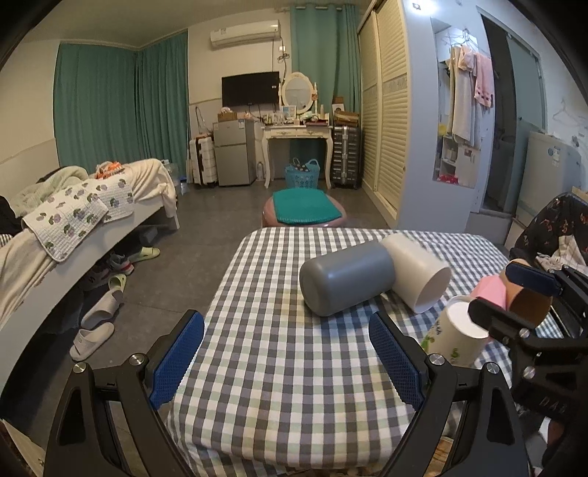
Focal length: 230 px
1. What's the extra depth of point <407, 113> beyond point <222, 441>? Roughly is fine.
964 millimetres
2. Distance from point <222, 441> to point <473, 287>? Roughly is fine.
402 millimetres
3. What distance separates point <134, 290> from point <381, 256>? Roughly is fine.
1277 millimetres
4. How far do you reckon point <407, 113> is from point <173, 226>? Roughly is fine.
1895 millimetres
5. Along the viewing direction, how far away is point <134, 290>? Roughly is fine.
1058 millimetres
